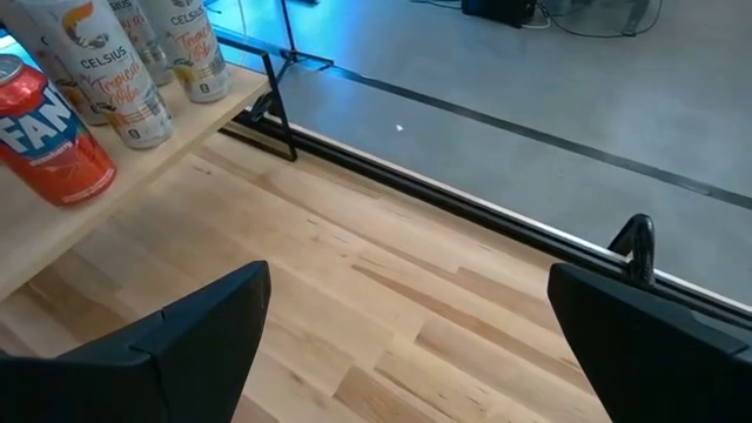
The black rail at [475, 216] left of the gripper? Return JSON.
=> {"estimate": false}
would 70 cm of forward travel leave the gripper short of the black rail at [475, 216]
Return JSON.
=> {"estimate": false}
